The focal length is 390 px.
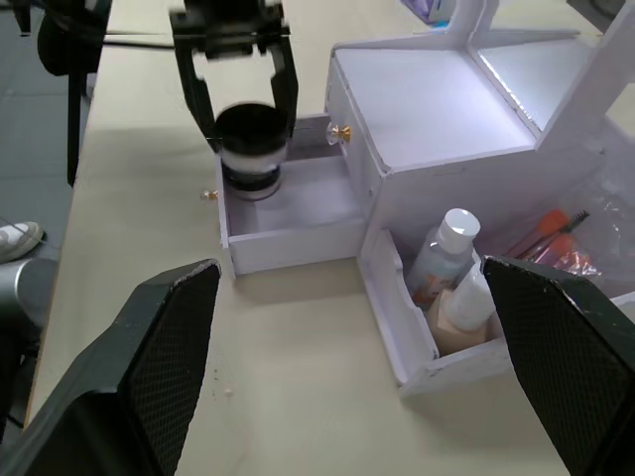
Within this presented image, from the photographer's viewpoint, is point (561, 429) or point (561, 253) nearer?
point (561, 429)

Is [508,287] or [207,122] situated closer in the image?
[508,287]

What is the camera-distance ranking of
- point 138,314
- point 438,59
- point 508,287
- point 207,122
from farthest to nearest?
point 438,59
point 207,122
point 508,287
point 138,314

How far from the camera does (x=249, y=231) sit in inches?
13.63

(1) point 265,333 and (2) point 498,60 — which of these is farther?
(2) point 498,60

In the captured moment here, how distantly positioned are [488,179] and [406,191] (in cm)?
6.3

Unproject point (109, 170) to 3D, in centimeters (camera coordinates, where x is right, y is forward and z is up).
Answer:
(-21.1, 39.1, 6.5)

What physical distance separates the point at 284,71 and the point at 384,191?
0.403 ft

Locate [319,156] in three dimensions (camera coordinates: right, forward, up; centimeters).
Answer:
(0.1, 40.3, 8.1)

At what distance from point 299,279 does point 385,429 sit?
0.134 meters

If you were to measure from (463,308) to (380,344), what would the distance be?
9.8 cm

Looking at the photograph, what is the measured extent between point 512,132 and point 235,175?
0.223m

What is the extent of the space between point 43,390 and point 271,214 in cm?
21.5

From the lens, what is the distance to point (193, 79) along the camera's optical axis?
0.274 m

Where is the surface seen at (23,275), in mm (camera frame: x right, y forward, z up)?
(-324, 423, -45)

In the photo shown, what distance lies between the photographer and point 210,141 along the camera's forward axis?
11.80 inches

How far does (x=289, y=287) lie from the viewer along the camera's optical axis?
1.085 feet

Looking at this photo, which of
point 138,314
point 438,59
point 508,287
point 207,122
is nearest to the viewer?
point 138,314

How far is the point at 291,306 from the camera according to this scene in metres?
0.320

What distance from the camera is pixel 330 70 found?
1.149ft

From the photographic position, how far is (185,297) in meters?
0.078

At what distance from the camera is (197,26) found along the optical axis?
263 mm

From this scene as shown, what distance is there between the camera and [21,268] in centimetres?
42.4
